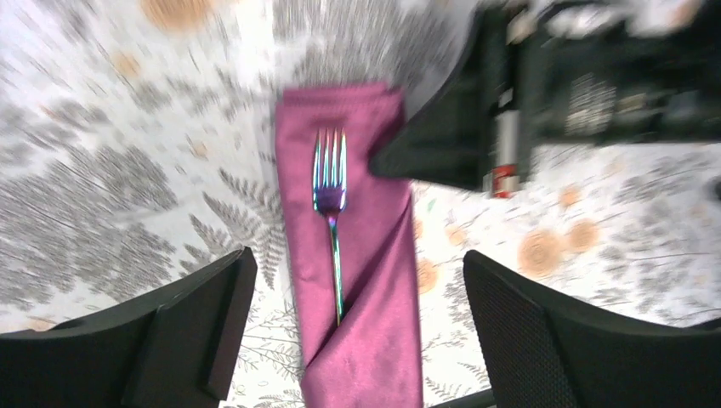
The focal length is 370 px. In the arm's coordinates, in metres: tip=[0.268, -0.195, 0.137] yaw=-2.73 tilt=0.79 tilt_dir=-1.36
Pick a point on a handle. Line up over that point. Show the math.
Handle: at (332, 218)
Going straight down, the gripper lands at: (327, 219)
Gap right in the picture ~ 0.004 m
Gap up in the picture ~ 0.001 m
Picture right, in the arm's axes = (cos(yaw), sin(yaw)) = (cos(-2.73), sin(-2.73)) = (-0.916, -0.400)
Picture up, in the arm's axes = (-sin(yaw), cos(yaw)) = (0.400, -0.916)
Move = gap right * picture right + gap up * picture up = 0.004 * (-0.916, -0.400) + 0.001 * (0.400, -0.916) = (-0.003, -0.003) m
New position = tip + move = (0.268, -0.195) + (-0.003, -0.003) = (0.265, -0.198) m
Length of the move = sqrt((-0.003)**2 + (-0.003)**2) = 0.004 m
Already lined up (within 0.02 m)? 0.004 < 0.02, so yes
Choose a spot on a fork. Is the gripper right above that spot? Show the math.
Fork: at (329, 161)
Going straight down, the gripper lands at: (327, 219)
Gap right in the picture ~ 0.001 m
Gap up in the picture ~ 0.040 m
Picture right, in the arm's axes = (cos(yaw), sin(yaw)) = (cos(-2.73), sin(-2.73)) = (-0.916, -0.400)
Picture up, in the arm's axes = (-sin(yaw), cos(yaw)) = (0.400, -0.916)
Move = gap right * picture right + gap up * picture up = 0.001 * (-0.916, -0.400) + 0.040 * (0.400, -0.916) = (0.015, -0.037) m
New position = tip + move = (0.268, -0.195) + (0.015, -0.037) = (0.283, -0.232) m
Length of the move = sqrt(0.015**2 + (-0.037)**2) = 0.040 m
Lined up (within 0.02 m)? 0.040 >= 0.02, so no
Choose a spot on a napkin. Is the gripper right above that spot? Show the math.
Napkin: at (361, 356)
Going straight down, the gripper lands at: (327, 219)
Gap right in the picture ~ 0.025 m
Gap up in the picture ~ -0.101 m
Picture right, in the arm's axes = (cos(yaw), sin(yaw)) = (cos(-2.73), sin(-2.73)) = (-0.916, -0.400)
Picture up, in the arm's axes = (-sin(yaw), cos(yaw)) = (0.400, -0.916)
Move = gap right * picture right + gap up * picture up = 0.025 * (-0.916, -0.400) + (-0.101) * (0.400, -0.916) = (-0.063, 0.083) m
New position = tip + move = (0.268, -0.195) + (-0.063, 0.083) = (0.205, -0.112) m
Length of the move = sqrt((-0.063)**2 + 0.083**2) = 0.104 m
Lined up (within 0.02 m)? 0.104 >= 0.02, so no
